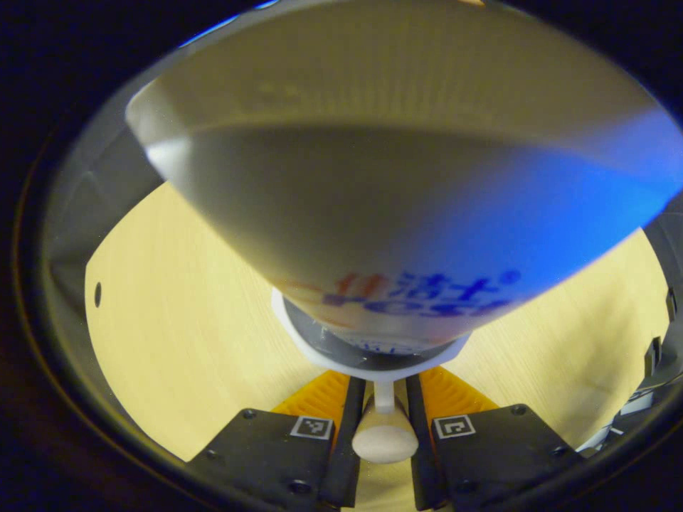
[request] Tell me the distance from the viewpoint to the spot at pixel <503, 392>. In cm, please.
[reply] 12.0cm
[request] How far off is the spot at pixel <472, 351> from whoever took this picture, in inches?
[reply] 5.6in
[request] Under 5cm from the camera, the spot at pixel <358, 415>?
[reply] no
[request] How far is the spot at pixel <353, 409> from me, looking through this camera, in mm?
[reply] 76mm
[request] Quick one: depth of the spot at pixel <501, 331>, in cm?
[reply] 14.3cm
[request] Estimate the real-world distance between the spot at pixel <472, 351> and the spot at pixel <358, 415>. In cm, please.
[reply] 12.0cm
